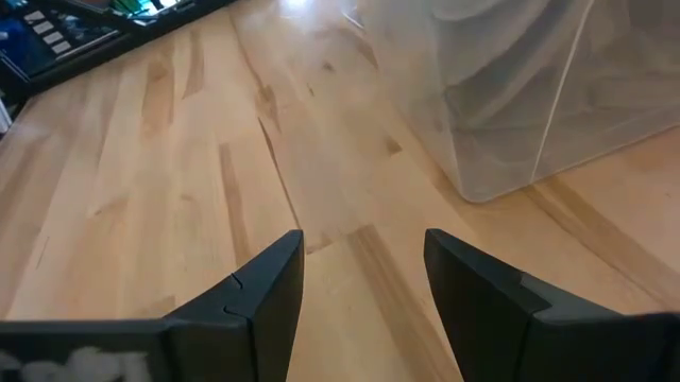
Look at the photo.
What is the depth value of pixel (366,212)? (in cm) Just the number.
21.4
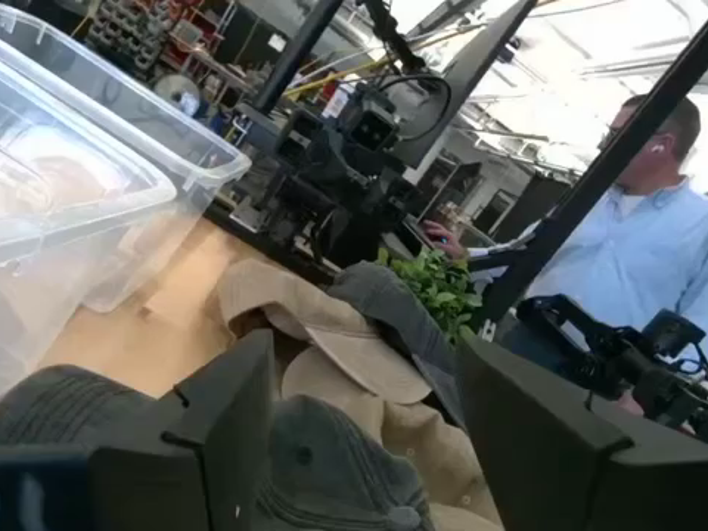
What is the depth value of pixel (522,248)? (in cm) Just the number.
79.2
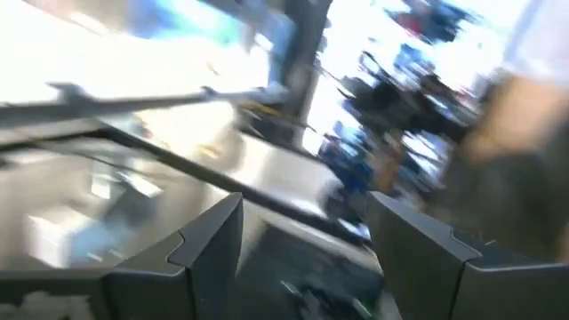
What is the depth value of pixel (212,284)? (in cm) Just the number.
7.0
